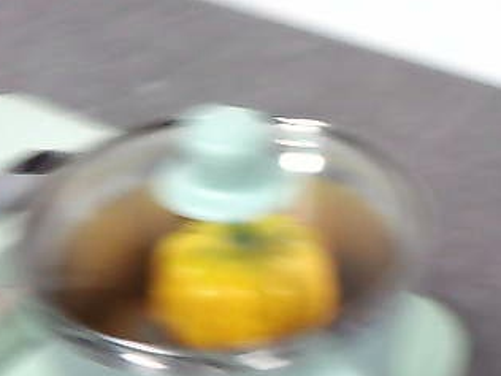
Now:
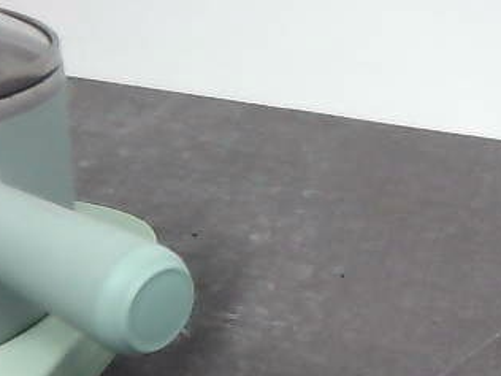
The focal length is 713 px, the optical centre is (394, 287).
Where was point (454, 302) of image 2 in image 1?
out of view
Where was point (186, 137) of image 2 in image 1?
[487, 148]
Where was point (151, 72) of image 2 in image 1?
[463, 59]
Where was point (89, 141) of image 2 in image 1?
[399, 147]
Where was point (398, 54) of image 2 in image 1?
out of view
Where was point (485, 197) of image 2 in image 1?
out of view
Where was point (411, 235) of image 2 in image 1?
out of view
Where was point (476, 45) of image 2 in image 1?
out of view
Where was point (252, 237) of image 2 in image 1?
out of view
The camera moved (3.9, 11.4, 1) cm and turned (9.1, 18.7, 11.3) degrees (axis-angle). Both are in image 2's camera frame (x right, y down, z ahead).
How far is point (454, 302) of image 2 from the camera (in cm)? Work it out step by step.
In image 1: out of view, so can't triangulate
Depth by eye ≈ 43.2 cm
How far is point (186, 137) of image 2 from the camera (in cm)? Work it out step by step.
In image 1: (487, 148)
Lens distortion: small
With the camera's turn undone = (487, 148) rotated by (-9.1, -18.7, -11.3) degrees = (235, 270)
Disparity in y = 270 - 137 = 133 px
Pixels from centre = 270 - 287 = -17 px
Depth = (focal length * move down - pixels from centre * move ahead) / disparity = (713 * 11.4 - (-17) * 1) / 133 = (8128.2 - (-17)) / 133 = 8145.2 / 133 = 61.2 cm
